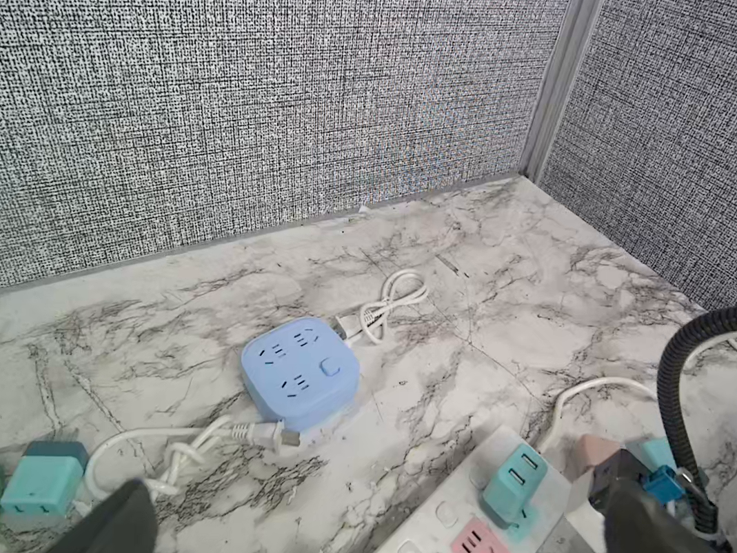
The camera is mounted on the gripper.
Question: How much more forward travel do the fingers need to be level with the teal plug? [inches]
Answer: 6.4 in.

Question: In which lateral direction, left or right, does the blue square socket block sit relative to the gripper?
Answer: Left.

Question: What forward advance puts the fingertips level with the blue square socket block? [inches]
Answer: 10.5 in.

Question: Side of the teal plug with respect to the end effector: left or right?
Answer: Right.

